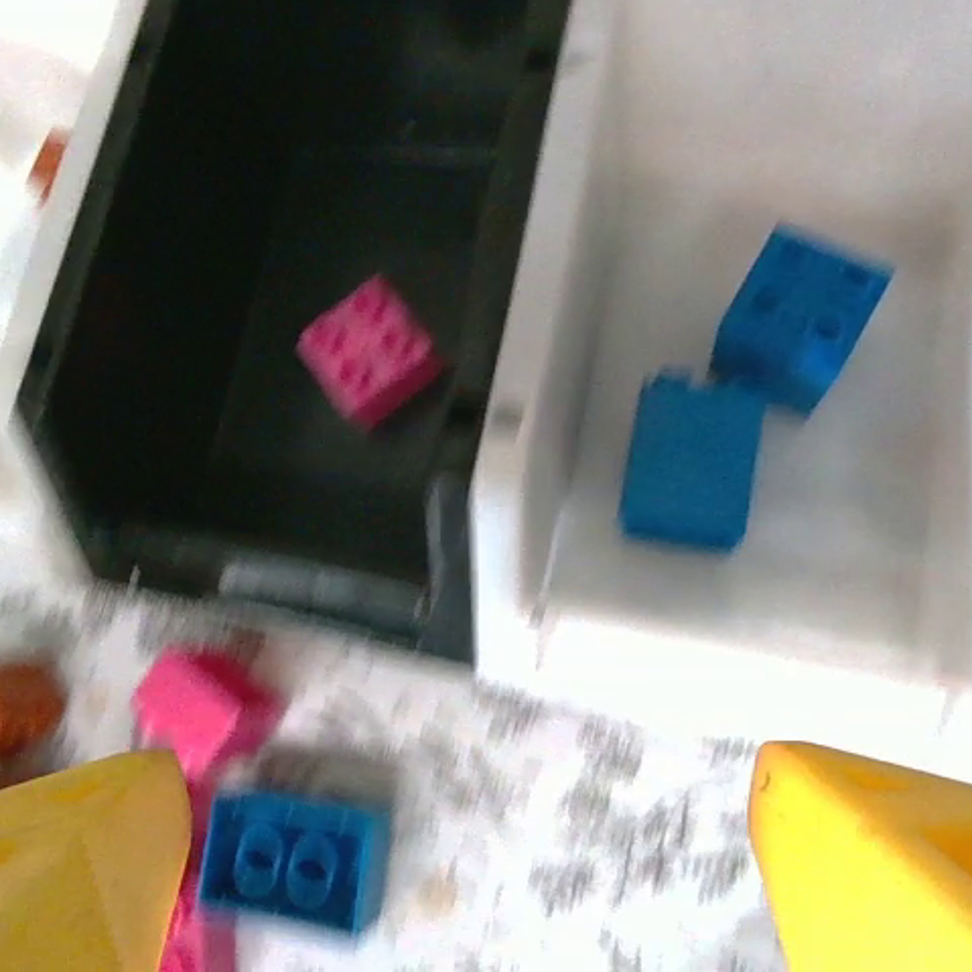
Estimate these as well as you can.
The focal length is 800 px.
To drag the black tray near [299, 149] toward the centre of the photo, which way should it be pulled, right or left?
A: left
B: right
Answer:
B
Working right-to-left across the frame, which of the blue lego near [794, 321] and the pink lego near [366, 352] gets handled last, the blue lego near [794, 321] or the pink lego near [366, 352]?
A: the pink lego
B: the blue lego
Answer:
A
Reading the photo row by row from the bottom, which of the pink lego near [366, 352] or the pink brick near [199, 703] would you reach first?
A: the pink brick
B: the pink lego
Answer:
A
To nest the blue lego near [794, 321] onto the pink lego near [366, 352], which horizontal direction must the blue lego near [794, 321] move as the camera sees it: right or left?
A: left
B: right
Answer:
A
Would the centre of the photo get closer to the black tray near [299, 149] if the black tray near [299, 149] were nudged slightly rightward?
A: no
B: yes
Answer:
B
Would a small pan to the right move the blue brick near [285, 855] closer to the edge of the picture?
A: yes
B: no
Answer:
A
